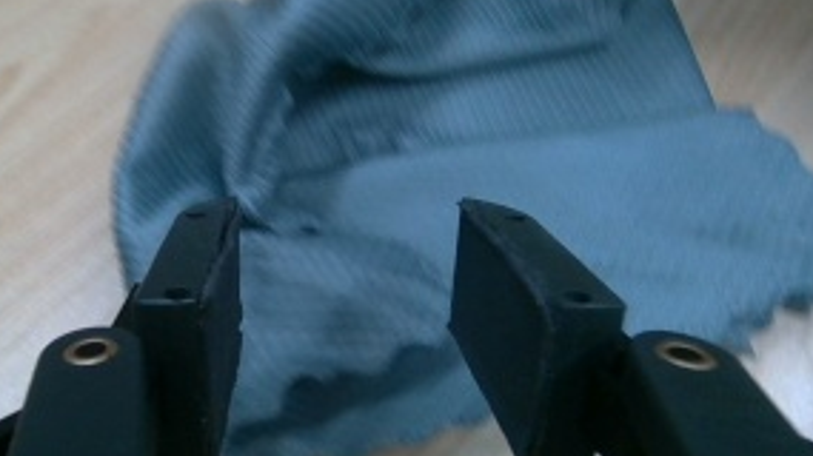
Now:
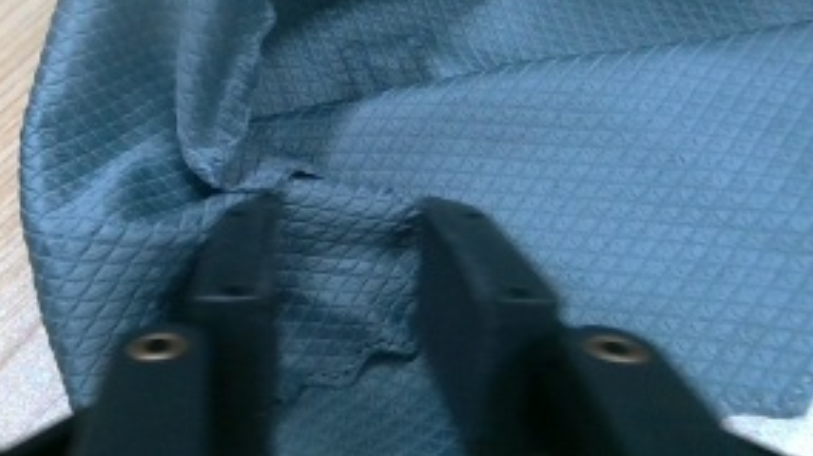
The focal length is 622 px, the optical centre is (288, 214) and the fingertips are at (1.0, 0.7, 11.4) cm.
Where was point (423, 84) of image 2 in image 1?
[395, 154]
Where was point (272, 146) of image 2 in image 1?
[285, 198]
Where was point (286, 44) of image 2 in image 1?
[293, 125]
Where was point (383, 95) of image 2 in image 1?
[367, 161]
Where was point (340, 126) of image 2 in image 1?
[335, 183]
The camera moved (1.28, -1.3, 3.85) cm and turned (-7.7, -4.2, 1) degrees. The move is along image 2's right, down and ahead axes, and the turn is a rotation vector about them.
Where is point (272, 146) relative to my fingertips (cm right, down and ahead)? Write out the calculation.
Match in image 1: (285, 198)
Lens distortion: small
Without the rotation = (285, 198) rotated by (7.7, 4.2, -1) degrees = (330, 113)
Disparity in x = 330 - 272 = 58 px
Pixels from centre = 330 - 288 = 42 px
Depth = (focal length · move right - pixels from centre · move ahead) / disparity = (622 · 1.28 - 42 · 3.85) / 58 = (796.16 - 161.7) / 58 = 634.46 / 58 = 10.9 cm
Right of the camera = (x - centre x) · depth / focal length = (272 - 288) · 10.9 / 622 = -0.3 cm
Down from the camera = (y - centre y) · depth / focal length = (146 - 214) · 10.9 / 622 = -1.2 cm
Offset = (right, down, depth) - fingertips = (-0.3, -1.2, 10.9) - (1.0, 0.7, 11.4) = (-1.3, -1.9, -0.5) cm
Between the fingers? no
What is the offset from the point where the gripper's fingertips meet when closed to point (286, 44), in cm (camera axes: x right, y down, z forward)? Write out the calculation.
Match in image 1: (293, 125)
Lens distortion: small
Without the rotation = (293, 125) rotated by (7.7, 4.2, -1) degrees = (337, 37)
Disparity in x = 337 - 286 = 51 px
Pixels from centre = 337 - 288 = 49 px
Depth = (focal length · move right - pixels from centre · move ahead) / disparity = (622 · 1.28 - 49 · 3.85) / 51 = (796.16 - 188.65) / 51 = 607.51 / 51 = 11.9 cm
Right of the camera = (x - centre x) · depth / focal length = (286 - 288) · 11.9 / 622 = 0.0 cm
Down from the camera = (y - centre y) · depth / focal length = (44 - 214) · 11.9 / 622 = -3.3 cm
Offset = (right, down, depth) - fingertips = (0.0, -3.3, 11.9) - (1.0, 0.7, 11.4) = (-1.0, -4.0, 0.5) cm
Between the fingers? no
